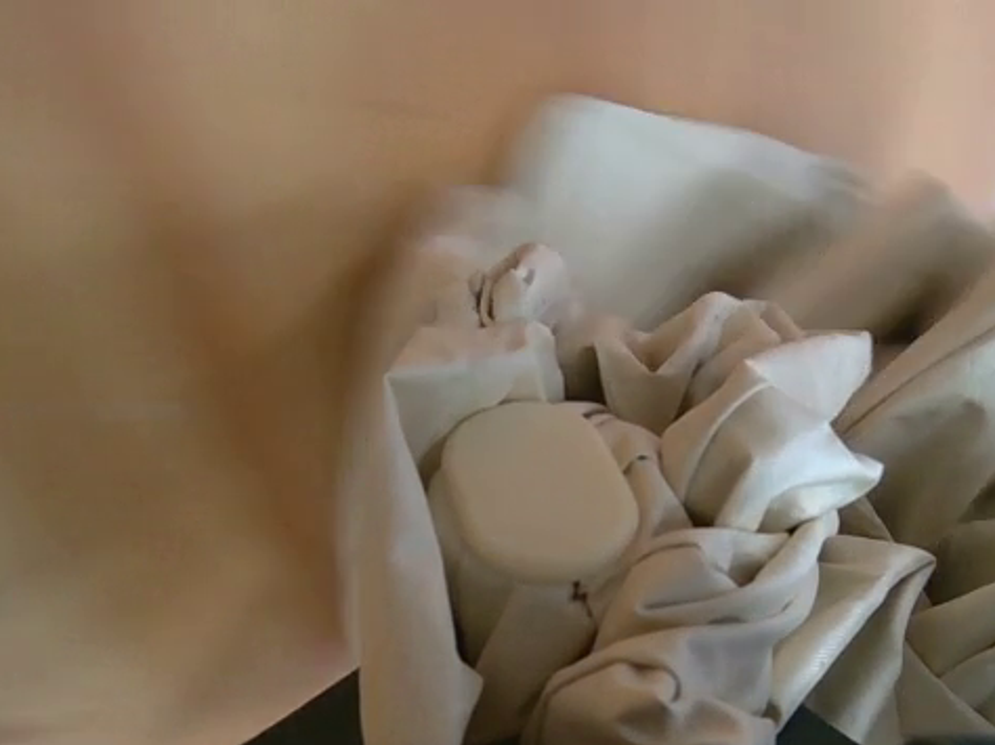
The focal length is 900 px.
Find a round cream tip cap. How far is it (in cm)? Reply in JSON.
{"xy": [532, 481], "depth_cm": 9.0}
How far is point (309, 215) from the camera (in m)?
0.15
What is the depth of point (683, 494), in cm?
9.1
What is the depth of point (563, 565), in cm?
8.5
